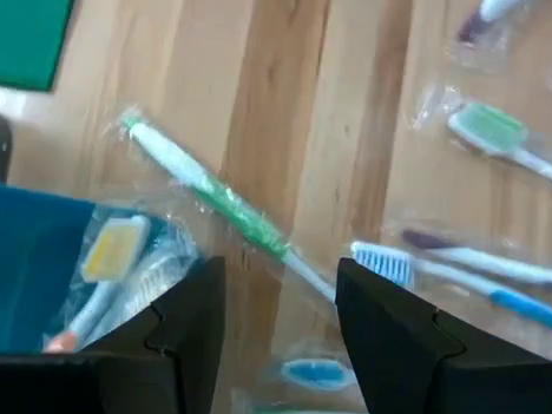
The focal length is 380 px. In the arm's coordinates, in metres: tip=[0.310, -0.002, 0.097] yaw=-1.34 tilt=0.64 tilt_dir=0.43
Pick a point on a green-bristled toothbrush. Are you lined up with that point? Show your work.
Green-bristled toothbrush: pixel (480, 123)
Going straight down, the gripper lands at: (291, 300)
Gap right in the picture ≈ 0.101 m
Gap up in the picture ≈ 0.088 m
Picture right, in the arm's axes = (cos(yaw), sin(yaw)) = (cos(-1.34), sin(-1.34)) = (0.229, -0.973)
Picture up, in the arm's axes = (-sin(yaw), cos(yaw)) = (0.973, 0.229)
Move = gap right × picture right + gap up × picture up = 0.101 × (0.229, -0.973) + 0.088 × (0.973, 0.229) = (0.109, -0.078) m
Goal = tip + move = (0.310, -0.002) + (0.109, -0.078) = (0.419, -0.080) m
Length of the move = √(0.109² + (-0.078)²) = 0.134 m
Lined up (within 0.02 m)? 0.134 ≥ 0.02, so no
